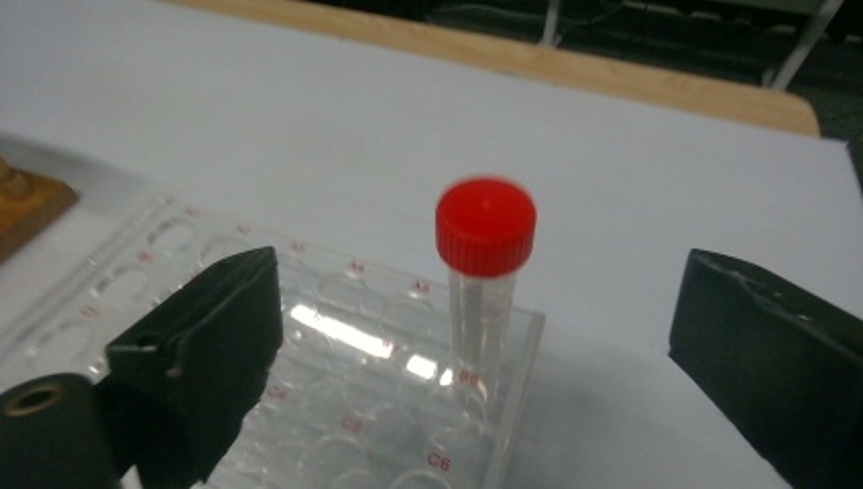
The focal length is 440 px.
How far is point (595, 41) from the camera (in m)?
1.653
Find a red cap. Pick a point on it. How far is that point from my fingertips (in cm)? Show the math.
Where the fingertips would meet: pixel (465, 270), depth ≈ 11.2 cm
Red cap: pixel (487, 210), depth ≈ 8.9 cm
Ahead = object depth − fingertip depth = 8.9 − 11.2 = -2.3 cm
Right of the fingertips ≈ 0.3 cm
Down from the fingertips ≈ -1.3 cm
Straight-line distance = √(ahead² + right² + down²) = √((-2.3)² + 0.3² + (-1.3)²) = 2.7 cm
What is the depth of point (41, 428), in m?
0.049
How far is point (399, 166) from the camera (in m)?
0.293
